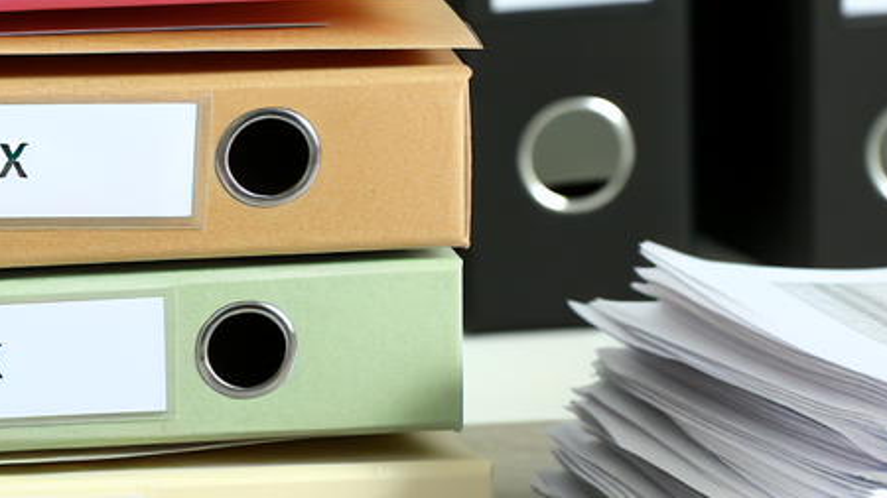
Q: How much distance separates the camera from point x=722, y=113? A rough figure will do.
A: ~52 centimeters
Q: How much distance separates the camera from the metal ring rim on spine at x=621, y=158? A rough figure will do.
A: ~45 centimeters
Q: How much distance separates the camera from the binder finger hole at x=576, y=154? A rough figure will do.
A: ~45 centimeters
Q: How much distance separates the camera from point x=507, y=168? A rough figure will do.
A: ~45 centimeters
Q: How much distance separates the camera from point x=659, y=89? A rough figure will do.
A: ~45 centimeters
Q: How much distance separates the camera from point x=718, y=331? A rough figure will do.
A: ~33 centimeters
